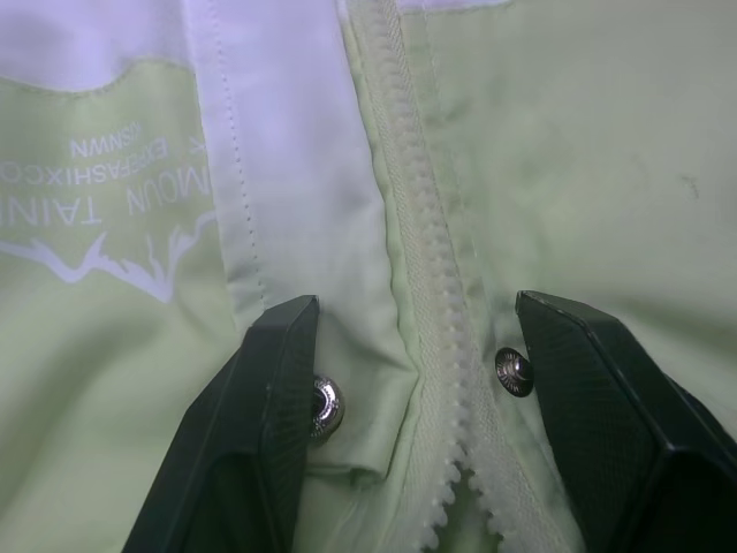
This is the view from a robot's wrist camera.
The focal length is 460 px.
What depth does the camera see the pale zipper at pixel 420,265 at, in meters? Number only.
0.098
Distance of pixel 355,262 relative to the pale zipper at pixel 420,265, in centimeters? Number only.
1.4
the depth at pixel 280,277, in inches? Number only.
3.9
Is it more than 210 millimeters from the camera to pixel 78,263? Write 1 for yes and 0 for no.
0
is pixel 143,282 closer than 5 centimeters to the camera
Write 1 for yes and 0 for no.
0
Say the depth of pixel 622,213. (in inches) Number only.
4.1
